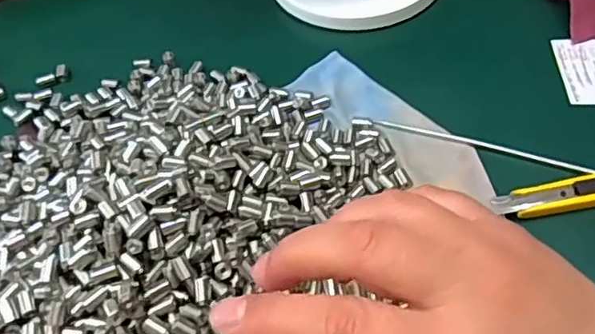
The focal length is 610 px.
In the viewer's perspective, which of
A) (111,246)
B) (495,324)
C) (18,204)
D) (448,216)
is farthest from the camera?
(18,204)

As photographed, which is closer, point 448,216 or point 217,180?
point 448,216

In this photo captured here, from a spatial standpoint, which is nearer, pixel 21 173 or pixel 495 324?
pixel 495 324

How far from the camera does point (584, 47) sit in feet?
1.284

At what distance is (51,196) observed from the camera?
34.8 cm

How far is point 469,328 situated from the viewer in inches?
7.33

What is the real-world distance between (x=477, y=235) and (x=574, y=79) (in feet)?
0.722

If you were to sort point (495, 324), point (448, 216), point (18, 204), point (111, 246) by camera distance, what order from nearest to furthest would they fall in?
point (495, 324) → point (448, 216) → point (111, 246) → point (18, 204)

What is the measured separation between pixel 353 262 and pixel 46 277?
0.175 meters

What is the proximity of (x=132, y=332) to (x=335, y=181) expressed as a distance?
0.405 feet

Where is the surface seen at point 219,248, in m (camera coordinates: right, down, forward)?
(-0.035, 0.038, 0.305)

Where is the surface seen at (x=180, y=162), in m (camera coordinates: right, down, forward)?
(-0.058, -0.003, 0.325)

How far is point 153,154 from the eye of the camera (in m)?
0.338

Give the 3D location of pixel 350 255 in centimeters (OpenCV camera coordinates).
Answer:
(1.8, 2.8, 19.7)

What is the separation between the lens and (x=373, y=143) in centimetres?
36.0

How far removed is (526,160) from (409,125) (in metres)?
0.073

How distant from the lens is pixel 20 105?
0.423m

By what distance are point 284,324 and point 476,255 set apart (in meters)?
0.066

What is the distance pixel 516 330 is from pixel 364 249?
0.054 m

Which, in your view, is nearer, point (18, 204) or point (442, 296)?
point (442, 296)

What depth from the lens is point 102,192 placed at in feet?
1.066

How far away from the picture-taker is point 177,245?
30.5cm

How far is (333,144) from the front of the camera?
14.26 inches
